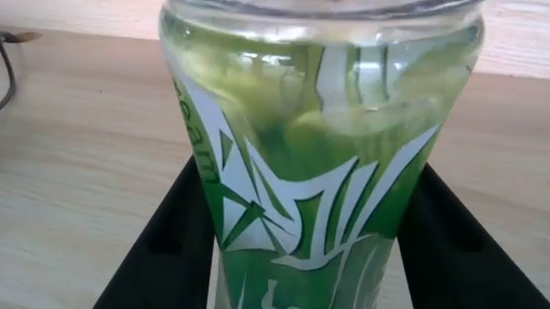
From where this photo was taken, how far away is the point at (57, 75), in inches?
About 16.8 in
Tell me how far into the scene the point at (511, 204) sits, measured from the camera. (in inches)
About 9.6 in
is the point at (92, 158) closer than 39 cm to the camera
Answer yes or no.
Yes
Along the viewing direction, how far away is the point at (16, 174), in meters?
About 0.283 m
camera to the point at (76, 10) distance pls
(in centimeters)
About 52.6 cm
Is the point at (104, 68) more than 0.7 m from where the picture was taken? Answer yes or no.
No
